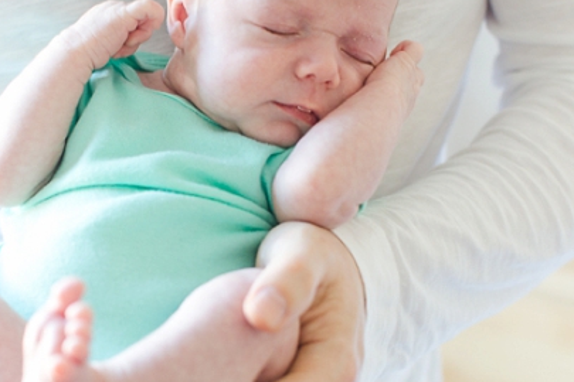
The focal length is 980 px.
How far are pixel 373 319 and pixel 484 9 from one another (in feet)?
1.01

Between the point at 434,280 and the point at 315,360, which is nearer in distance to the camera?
the point at 315,360

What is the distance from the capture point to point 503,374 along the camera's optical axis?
183 centimetres

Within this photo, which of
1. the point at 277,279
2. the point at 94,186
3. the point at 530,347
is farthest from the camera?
the point at 530,347

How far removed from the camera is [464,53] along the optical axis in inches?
32.9

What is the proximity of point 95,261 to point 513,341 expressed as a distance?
51.2 inches

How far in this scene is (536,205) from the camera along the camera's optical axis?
0.75 meters

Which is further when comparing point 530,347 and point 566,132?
point 530,347

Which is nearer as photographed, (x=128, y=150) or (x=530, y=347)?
(x=128, y=150)

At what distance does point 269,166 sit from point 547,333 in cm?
117

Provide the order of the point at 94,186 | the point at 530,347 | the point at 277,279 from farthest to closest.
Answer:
the point at 530,347, the point at 94,186, the point at 277,279

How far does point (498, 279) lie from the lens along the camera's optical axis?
0.76 meters

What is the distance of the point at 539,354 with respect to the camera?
177 centimetres

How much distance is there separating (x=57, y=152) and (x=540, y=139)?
0.37 m

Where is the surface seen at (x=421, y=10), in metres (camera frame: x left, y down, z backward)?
(-0.10, -0.14, -0.78)

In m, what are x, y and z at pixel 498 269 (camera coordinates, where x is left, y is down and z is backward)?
(-0.16, 0.06, -0.75)

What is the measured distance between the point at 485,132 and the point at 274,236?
0.24m

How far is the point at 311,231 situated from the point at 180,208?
9 cm

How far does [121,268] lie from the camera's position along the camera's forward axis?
63 centimetres

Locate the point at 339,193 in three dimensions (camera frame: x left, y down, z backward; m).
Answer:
(-0.03, 0.00, -0.66)

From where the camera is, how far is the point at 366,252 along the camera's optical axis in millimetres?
667

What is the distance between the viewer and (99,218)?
642mm

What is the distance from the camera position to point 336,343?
599 mm
